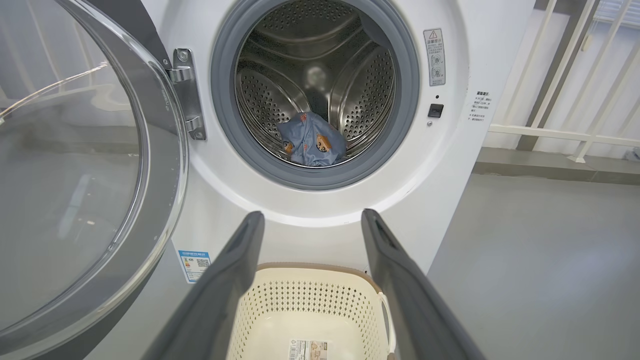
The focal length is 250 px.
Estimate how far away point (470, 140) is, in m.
0.40
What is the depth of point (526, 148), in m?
1.35
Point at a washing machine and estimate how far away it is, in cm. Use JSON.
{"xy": [449, 164], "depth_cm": 42.5}
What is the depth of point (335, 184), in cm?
46.4
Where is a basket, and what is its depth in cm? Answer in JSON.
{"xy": [309, 299], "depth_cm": 53.9}
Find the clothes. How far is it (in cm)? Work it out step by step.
Pixel: (312, 145)
Endpoints: (287, 151), (335, 129)
Size in the image = √((335 − 287)² + (151 − 129)²) = 53 px
True size ≈ 13.0 cm
Distance from the camera = focal length × true size ÷ size in the image = 250 × 13.0 ÷ 53 = 61.3 cm
